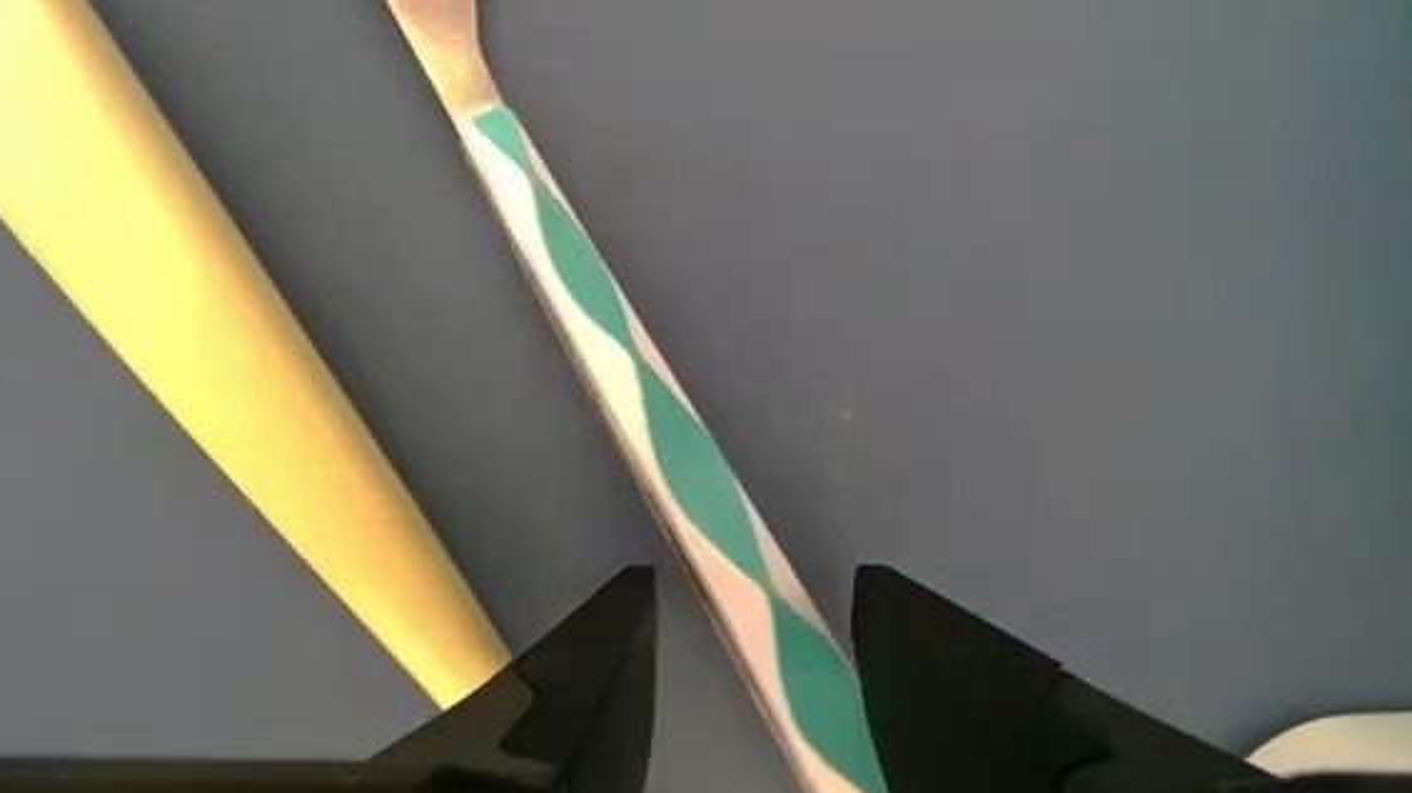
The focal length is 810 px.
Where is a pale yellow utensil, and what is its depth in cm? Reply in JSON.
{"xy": [223, 375], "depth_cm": 9.1}
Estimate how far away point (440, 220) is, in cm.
10.1
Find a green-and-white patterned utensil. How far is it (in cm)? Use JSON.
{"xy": [659, 462], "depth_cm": 10.5}
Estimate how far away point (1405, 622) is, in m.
0.129
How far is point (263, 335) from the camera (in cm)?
9.1
